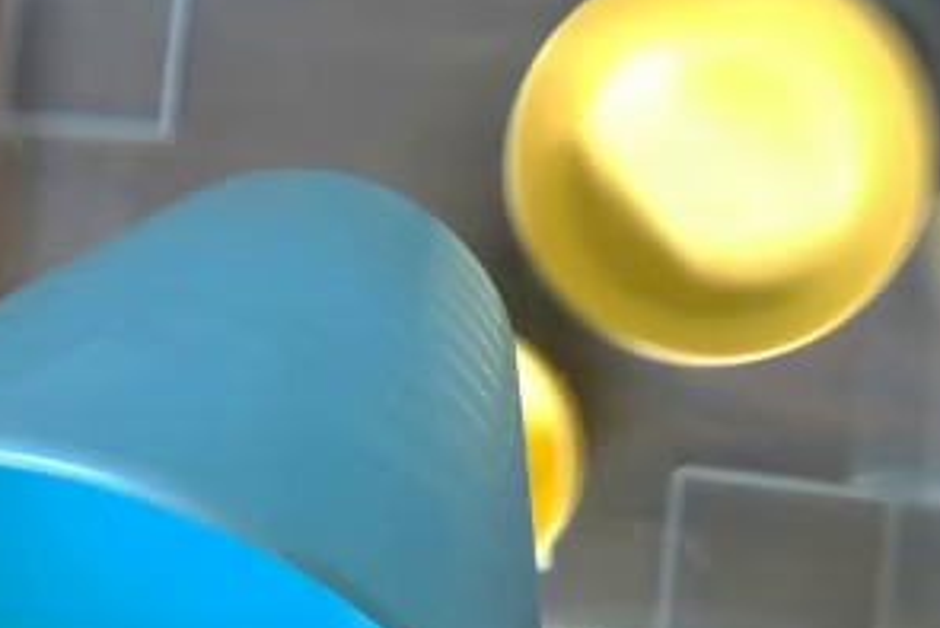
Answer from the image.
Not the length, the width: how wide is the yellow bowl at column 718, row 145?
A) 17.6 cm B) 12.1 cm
B
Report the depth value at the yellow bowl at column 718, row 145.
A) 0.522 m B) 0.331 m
B
